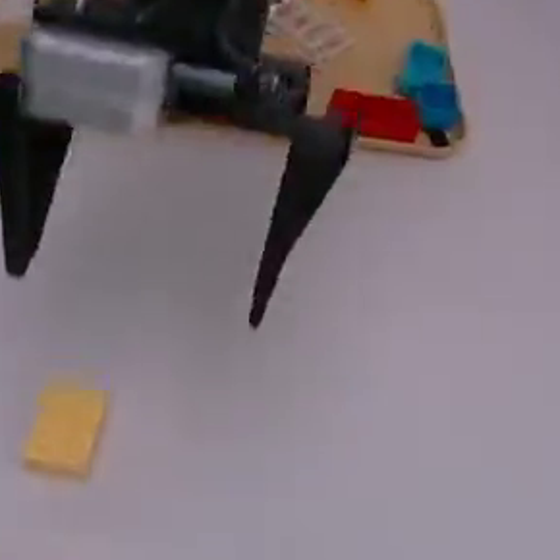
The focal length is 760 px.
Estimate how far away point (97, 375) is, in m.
0.416
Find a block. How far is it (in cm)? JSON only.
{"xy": [64, 433], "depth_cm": 38.2}
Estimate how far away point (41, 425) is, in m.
0.383
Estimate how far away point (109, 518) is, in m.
0.372
